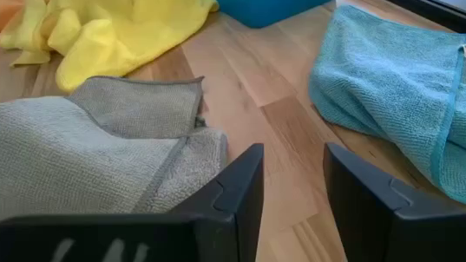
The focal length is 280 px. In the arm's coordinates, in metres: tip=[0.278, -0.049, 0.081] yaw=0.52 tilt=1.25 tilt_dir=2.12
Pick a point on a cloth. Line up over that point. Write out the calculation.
Cloth: pixel (128, 1)
Where the gripper would land: (299, 258)
Gap right in the picture ≈ -0.231 m
Gap up in the picture ≈ 0.359 m
Picture right, in the arm's axes = (cos(yaw), sin(yaw)) = (cos(0.52), sin(0.52)) = (0.868, 0.497)
Picture up, in the arm's axes = (-sin(yaw), cos(yaw)) = (-0.497, 0.868)
Move = gap right × picture right + gap up × picture up = -0.231 × (0.868, 0.497) + 0.359 × (-0.497, 0.868) = (-0.379, 0.197) m
Goal = tip + move = (0.278, -0.049) + (-0.379, 0.197) = (-0.101, 0.148) m
Length of the move = √((-0.379)² + 0.197²) = 0.427 m
Lined up to begin with (within 0.02 m)? 0.427 ≥ 0.02, so no
